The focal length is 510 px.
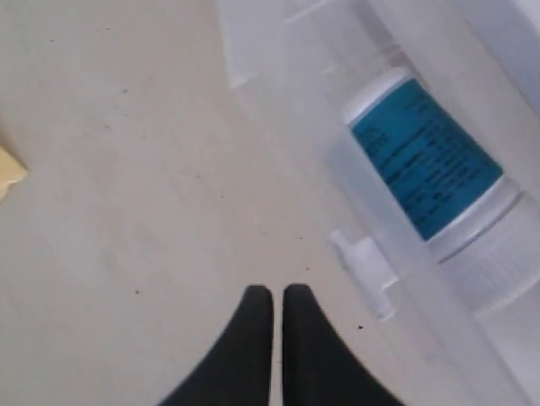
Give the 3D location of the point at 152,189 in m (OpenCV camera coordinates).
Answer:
(-0.078, -0.009, 0.347)

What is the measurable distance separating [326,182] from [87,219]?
16.0 centimetres

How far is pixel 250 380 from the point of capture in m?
0.079

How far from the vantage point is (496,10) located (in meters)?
0.113

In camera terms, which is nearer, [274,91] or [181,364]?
[181,364]

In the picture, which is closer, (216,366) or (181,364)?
(216,366)

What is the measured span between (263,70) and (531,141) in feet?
0.758

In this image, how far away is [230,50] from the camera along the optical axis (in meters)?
0.370

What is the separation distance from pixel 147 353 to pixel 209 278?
58mm

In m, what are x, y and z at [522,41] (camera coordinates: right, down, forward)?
(0.056, -0.036, 0.111)

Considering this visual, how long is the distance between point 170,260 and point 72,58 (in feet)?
0.535

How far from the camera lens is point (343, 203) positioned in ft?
1.123

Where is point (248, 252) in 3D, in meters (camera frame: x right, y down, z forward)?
(-0.014, 0.032, 0.336)

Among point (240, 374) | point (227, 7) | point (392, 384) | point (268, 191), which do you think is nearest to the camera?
point (240, 374)

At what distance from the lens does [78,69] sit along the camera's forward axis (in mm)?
368

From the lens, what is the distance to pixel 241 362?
8.4 cm

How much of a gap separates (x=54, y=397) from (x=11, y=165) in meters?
0.148

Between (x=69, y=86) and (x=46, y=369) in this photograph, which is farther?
(x=69, y=86)

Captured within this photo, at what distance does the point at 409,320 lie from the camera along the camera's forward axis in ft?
1.065

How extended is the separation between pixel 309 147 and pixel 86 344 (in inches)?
7.45

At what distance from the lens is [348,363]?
0.085 metres

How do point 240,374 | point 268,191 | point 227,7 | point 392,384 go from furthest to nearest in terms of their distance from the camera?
point 227,7, point 268,191, point 392,384, point 240,374

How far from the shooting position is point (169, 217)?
342 millimetres
